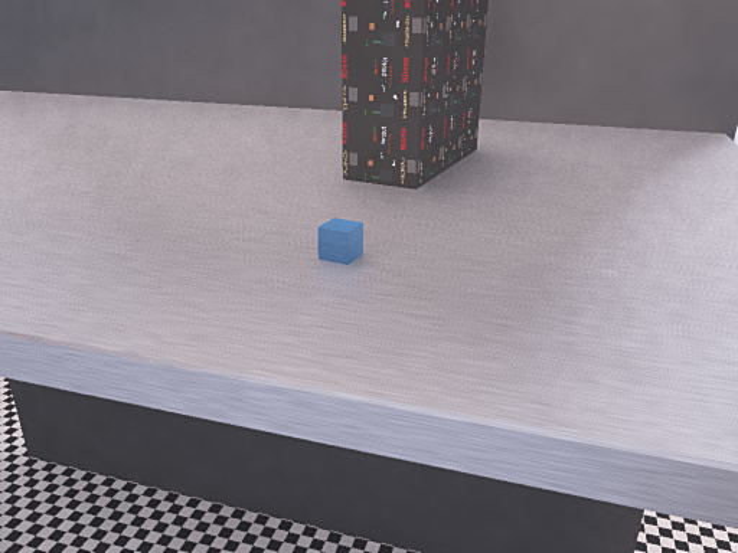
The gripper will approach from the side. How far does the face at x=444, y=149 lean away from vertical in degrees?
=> 0
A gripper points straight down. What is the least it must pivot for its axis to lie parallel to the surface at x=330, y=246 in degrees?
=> 0
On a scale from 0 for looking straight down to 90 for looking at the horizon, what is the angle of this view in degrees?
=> 66
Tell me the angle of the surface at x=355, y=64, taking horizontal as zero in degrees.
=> 90
